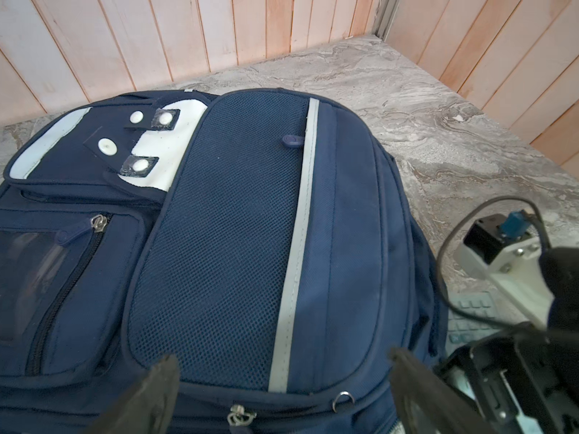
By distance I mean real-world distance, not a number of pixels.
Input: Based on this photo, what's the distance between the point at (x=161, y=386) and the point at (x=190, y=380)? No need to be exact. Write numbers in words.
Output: sixty millimetres
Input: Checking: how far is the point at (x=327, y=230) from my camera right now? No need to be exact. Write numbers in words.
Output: one hundred sixty-nine millimetres
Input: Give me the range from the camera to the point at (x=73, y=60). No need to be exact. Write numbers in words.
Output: three hundred eighty millimetres
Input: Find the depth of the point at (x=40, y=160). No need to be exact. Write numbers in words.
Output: two hundred twenty-two millimetres
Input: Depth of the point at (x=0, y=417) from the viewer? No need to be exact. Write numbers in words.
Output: one hundred forty-six millimetres
